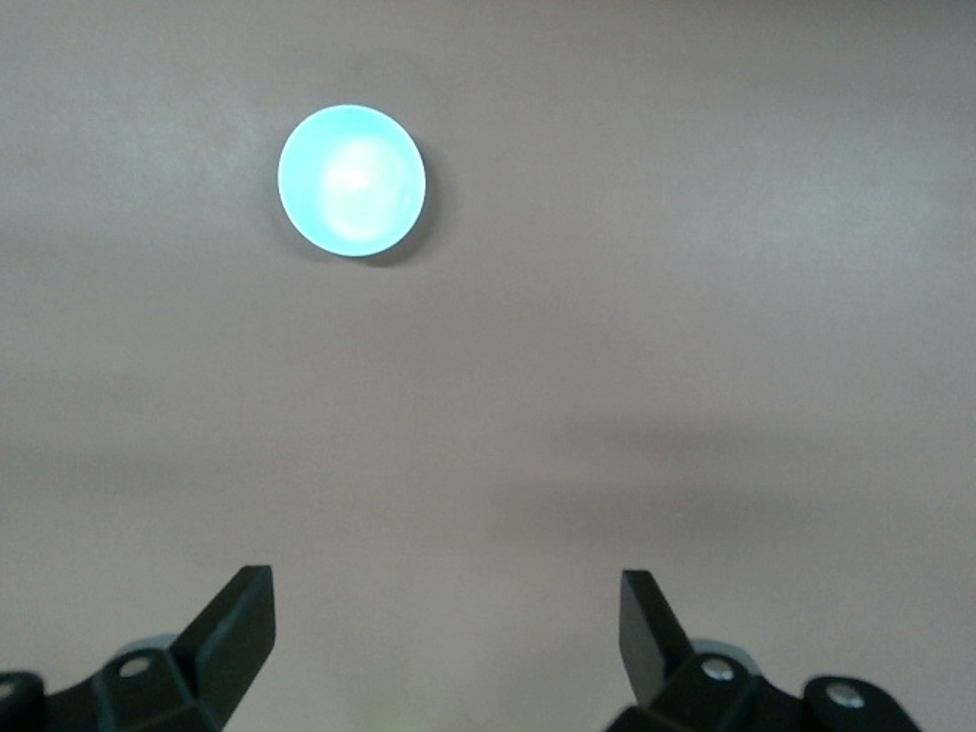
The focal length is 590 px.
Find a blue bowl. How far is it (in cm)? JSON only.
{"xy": [353, 180], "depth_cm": 51.8}
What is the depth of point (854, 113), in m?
0.540
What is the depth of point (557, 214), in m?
0.540
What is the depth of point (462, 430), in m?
0.568
